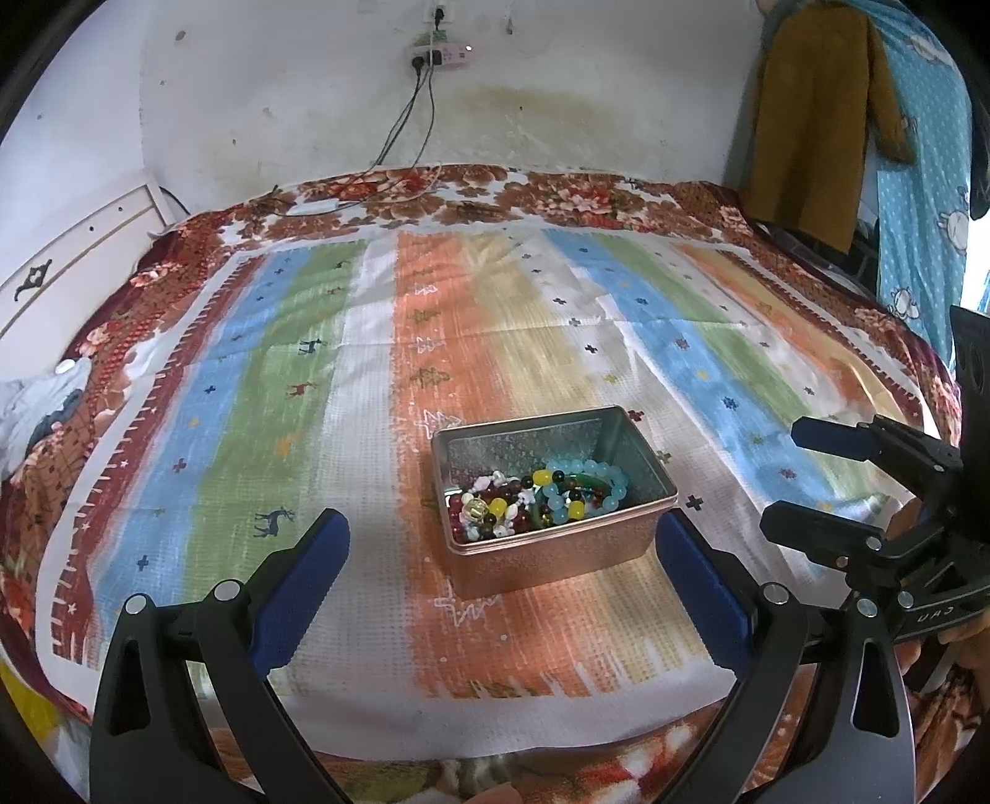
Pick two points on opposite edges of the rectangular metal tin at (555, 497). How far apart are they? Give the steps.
Real span ≈ 11.3 cm
Opposite edges: (544, 416), (566, 578)
Apparent span = √((566 - 544)² + (578 - 416)²) = 163 px
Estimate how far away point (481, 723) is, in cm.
14.4
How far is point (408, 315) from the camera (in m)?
0.486
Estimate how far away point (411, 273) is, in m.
0.581
